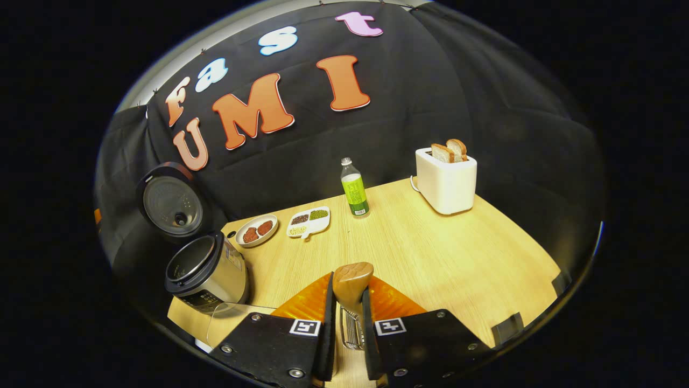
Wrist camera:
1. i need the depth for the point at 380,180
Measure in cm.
75
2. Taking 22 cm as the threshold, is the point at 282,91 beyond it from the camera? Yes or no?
Yes.
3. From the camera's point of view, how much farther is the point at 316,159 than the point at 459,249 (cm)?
40
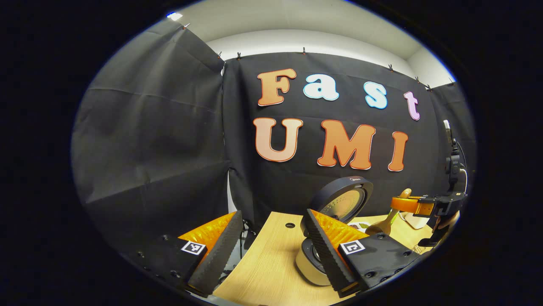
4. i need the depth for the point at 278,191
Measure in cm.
92
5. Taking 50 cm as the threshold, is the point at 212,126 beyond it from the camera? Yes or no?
Yes.
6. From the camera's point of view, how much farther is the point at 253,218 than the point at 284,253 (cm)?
65
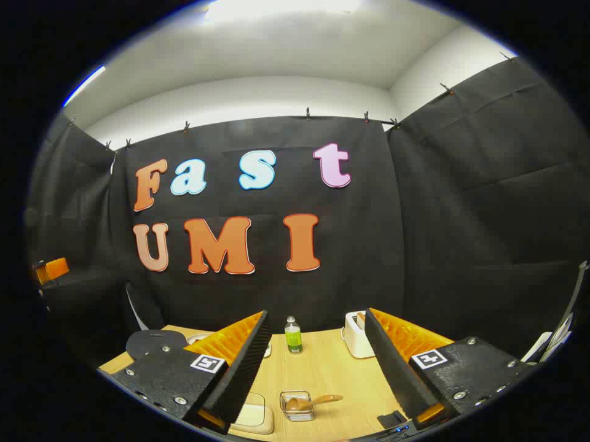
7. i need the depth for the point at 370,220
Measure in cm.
96
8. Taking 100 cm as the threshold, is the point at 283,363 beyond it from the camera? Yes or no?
No.
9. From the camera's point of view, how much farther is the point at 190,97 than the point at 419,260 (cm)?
32
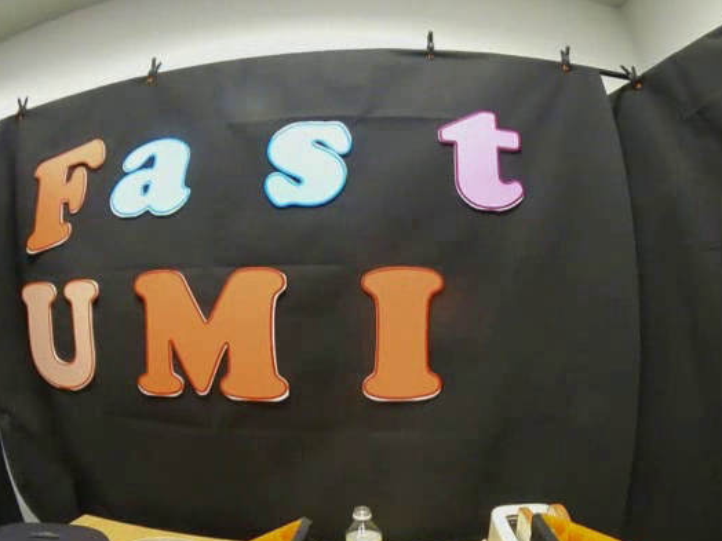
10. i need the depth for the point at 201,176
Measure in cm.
99
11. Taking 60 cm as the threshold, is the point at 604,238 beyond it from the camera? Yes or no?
Yes.
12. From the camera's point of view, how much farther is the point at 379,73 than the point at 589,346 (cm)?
17
